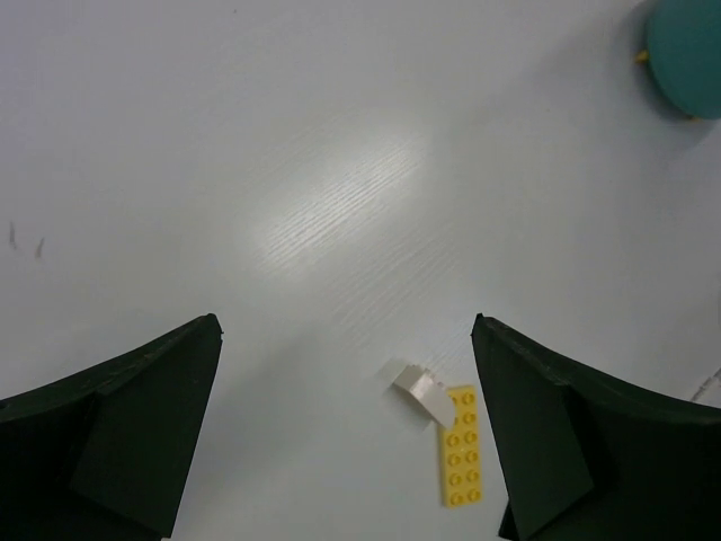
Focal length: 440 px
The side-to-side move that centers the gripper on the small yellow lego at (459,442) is 3.3 inches right.
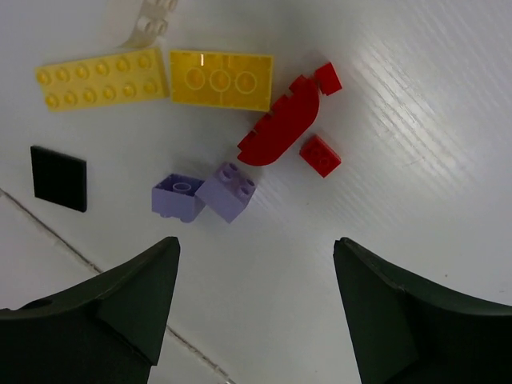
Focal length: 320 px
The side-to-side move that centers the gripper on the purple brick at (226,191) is 0.8 inches left.
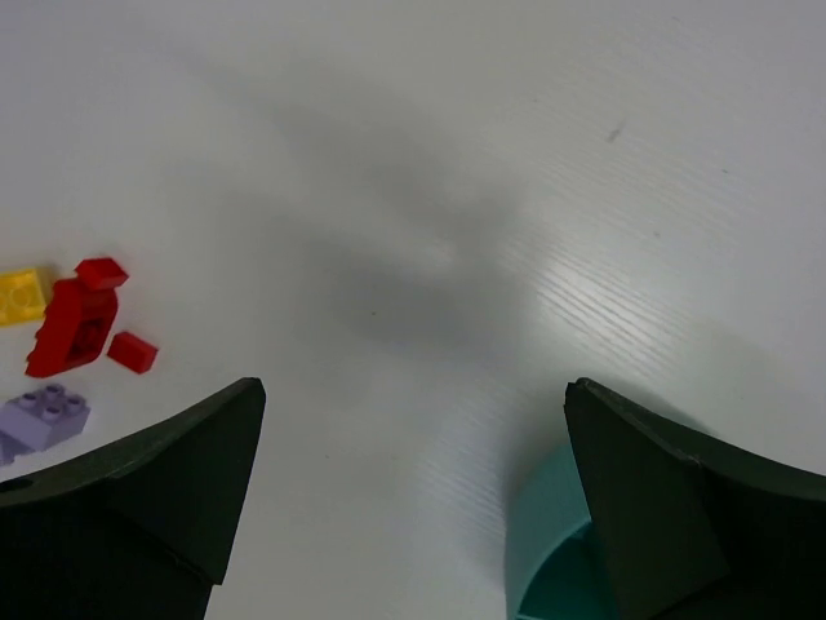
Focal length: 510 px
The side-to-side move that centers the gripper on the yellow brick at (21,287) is 9.0 inches left.
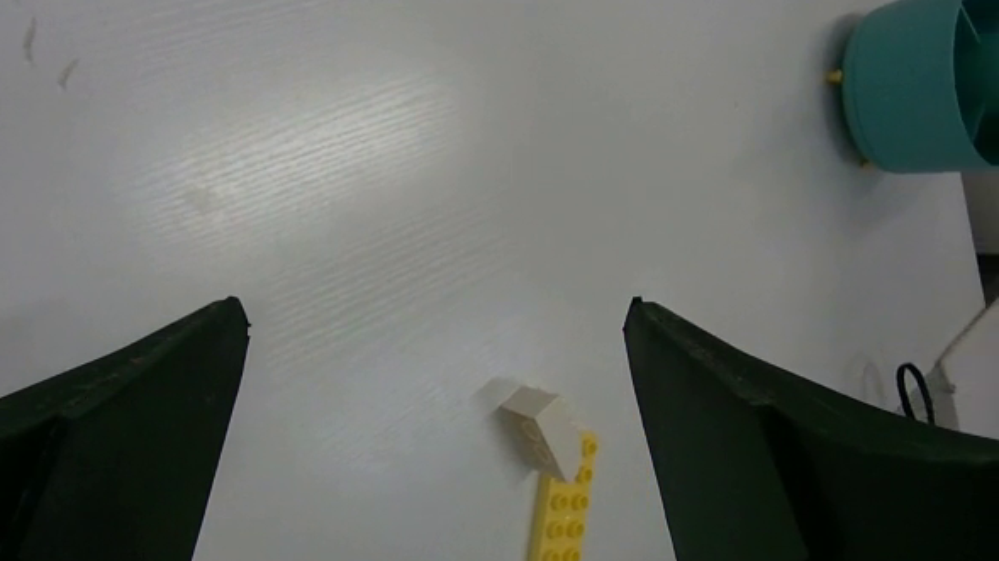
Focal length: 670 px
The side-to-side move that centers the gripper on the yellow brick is 2.4 inches right.
